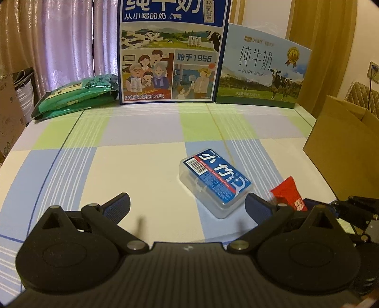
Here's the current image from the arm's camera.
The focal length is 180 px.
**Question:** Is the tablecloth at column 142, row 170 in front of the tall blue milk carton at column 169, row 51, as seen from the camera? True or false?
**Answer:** True

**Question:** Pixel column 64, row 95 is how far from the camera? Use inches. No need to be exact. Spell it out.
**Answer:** Twelve inches

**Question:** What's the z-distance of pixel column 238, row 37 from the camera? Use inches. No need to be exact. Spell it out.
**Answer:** Twelve inches

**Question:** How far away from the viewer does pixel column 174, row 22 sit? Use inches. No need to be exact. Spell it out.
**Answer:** Eleven inches

